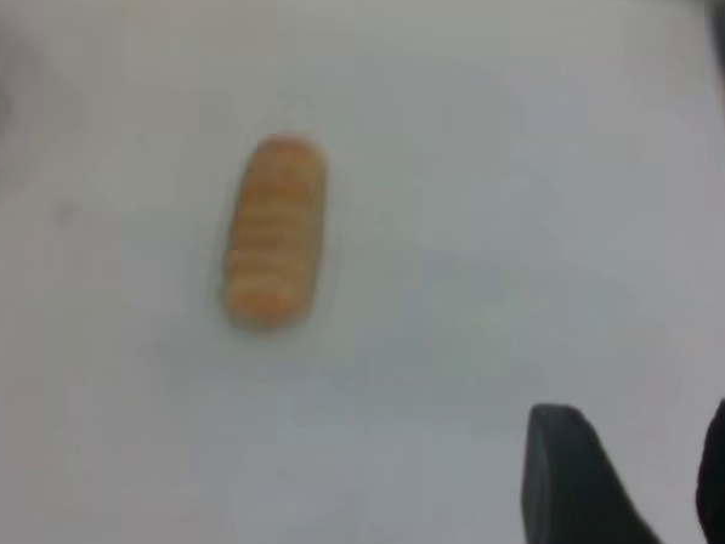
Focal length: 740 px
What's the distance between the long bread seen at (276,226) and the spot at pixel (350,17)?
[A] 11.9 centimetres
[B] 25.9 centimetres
B
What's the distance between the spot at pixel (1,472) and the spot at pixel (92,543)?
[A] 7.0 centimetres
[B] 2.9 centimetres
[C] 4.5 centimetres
A
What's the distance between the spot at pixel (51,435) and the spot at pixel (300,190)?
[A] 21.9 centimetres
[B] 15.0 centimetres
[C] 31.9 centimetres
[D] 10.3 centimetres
A
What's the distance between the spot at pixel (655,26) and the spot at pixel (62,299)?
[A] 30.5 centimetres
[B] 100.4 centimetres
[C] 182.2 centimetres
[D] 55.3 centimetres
D
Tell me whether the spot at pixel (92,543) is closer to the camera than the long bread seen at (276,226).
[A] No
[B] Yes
B
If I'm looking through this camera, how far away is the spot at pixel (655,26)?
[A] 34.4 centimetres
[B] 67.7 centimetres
B
